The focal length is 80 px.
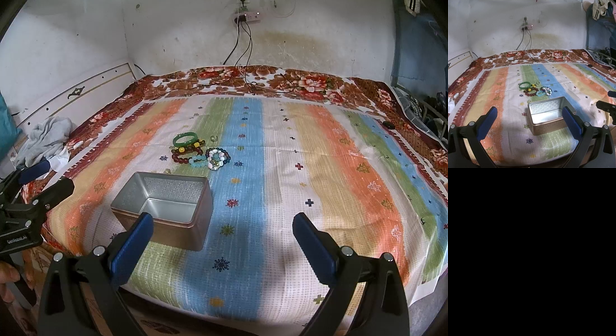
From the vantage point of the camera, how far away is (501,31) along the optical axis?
0.948m

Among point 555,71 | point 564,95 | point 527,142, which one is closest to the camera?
point 527,142

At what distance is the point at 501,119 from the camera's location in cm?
26.9

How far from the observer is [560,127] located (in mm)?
228

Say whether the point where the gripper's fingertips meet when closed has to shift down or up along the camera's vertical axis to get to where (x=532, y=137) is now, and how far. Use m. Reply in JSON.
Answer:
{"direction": "down", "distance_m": 0.134}

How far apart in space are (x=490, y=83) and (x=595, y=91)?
2.359ft

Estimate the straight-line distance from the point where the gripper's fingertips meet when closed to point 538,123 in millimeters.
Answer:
94

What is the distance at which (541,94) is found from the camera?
40.5cm

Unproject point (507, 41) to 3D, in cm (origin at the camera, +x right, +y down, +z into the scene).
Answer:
(-37.5, -64.7, 105.0)

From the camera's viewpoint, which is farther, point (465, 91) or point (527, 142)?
point (465, 91)

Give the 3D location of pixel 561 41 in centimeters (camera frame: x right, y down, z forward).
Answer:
(51.2, -72.7, 115.0)

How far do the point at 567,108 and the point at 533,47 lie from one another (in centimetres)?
121.7

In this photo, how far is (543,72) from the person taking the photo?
0.636m

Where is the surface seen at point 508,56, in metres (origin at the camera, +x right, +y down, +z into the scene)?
(-0.331, -0.386, 1.037)

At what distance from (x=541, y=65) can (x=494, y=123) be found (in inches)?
26.38

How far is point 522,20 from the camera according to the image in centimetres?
89.9

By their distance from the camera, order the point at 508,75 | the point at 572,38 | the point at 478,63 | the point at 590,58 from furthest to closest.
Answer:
the point at 572,38 > the point at 590,58 > the point at 478,63 > the point at 508,75

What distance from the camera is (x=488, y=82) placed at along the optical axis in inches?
20.46

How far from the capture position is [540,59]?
0.976 m

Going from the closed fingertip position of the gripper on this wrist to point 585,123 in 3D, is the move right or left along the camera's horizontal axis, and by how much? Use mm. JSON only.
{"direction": "right", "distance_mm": 61}

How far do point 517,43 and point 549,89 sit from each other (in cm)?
97.2

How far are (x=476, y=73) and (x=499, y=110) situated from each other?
23.71 inches

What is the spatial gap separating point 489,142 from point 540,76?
1.648ft

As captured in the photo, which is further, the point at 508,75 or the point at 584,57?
the point at 584,57

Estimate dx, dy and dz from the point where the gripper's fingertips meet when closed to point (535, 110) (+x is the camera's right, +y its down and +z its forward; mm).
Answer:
(18, 62, 156)

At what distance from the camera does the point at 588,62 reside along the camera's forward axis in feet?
3.160

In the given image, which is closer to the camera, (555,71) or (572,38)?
(555,71)
